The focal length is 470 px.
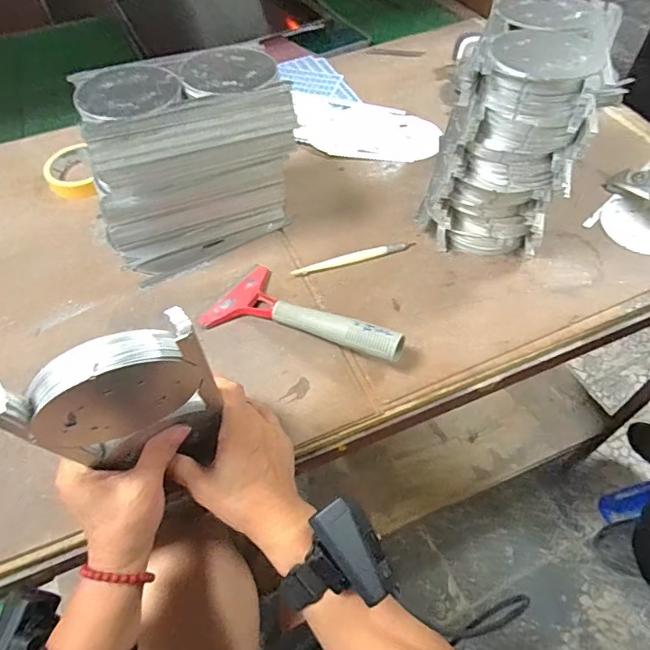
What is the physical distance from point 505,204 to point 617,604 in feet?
3.154

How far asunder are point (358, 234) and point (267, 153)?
0.145m

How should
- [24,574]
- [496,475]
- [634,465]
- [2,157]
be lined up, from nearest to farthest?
[24,574]
[2,157]
[496,475]
[634,465]

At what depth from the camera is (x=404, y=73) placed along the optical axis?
0.785 m

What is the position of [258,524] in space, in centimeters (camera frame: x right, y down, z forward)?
(-4.9, 14.8, 33.9)

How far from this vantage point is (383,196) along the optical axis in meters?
0.617

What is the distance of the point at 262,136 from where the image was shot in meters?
0.480

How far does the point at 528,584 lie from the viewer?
0.996 meters

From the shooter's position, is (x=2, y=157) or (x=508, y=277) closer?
(x=508, y=277)

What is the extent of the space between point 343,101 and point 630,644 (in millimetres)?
1164

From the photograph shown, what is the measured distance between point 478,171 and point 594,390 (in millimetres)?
1051

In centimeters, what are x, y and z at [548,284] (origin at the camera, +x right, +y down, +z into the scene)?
(24.5, -4.4, 51.8)

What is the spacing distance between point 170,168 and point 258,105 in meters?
0.107

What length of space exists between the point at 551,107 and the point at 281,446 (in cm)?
36.8

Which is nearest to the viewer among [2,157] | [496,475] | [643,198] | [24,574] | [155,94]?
[24,574]

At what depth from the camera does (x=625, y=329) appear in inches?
19.96

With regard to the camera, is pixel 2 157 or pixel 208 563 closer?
pixel 208 563

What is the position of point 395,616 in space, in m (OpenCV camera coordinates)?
(0.050, 0.208, 0.325)

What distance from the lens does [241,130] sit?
47.2 cm

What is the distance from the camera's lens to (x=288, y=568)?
0.336 meters

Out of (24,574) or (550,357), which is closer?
(24,574)

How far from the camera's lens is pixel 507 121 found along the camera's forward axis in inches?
17.05

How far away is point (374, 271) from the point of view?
1.759ft
